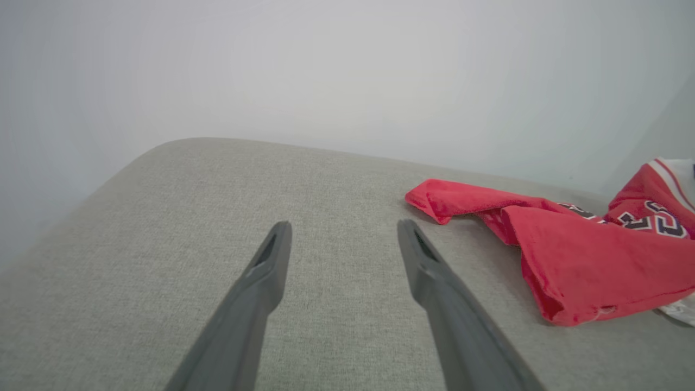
<question>Range to the spot at pixel (464, 172)?
A) 42 centimeters B) 15 centimeters C) 25 centimeters</question>
<answer>A</answer>
<question>Depth reading at the pale plain wall at (326, 65)?
A) 50 centimeters B) 33 centimeters</question>
<answer>A</answer>
<question>I need the actual distance from the pale plain wall at (326, 65) to the spot at pixel (464, 172), not the on-screen one.
A) 308 centimeters B) 31 centimeters C) 144 centimeters D) 67 centimeters</question>
<answer>B</answer>
<question>Based on this photo, what's the distance between the spot at pixel (146, 86) and the spot at pixel (518, 111)?
A) 20 centimeters B) 76 centimeters C) 39 centimeters</question>
<answer>B</answer>
<question>Estimate the camera's range to the spot at pixel (402, 295).
A) 35 centimeters B) 22 centimeters</question>
<answer>B</answer>
<question>Give me the depth of the spot at pixel (200, 268).
A) 22 centimeters B) 42 centimeters</question>
<answer>A</answer>
